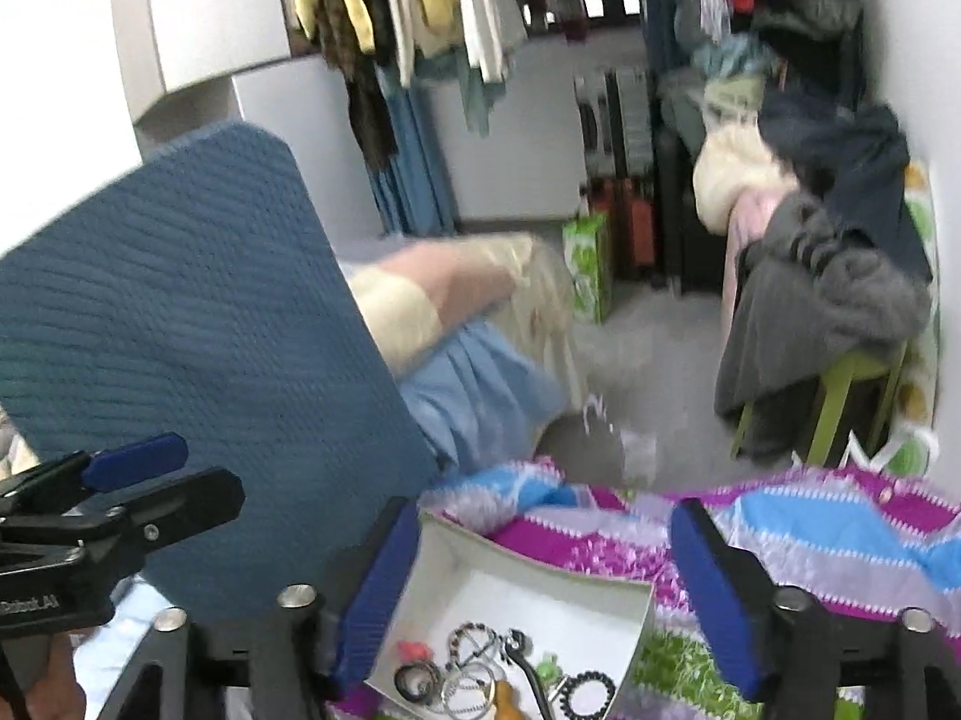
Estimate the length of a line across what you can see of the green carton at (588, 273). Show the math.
Physical span ≈ 37.7 cm
Edges: (585, 215), (591, 322)
Span in the image = sqrt((591 - 585)^2 + (322 - 215)^2) = 107 px
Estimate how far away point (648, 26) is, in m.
1.459
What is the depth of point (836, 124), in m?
0.795
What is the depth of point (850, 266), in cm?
65.3
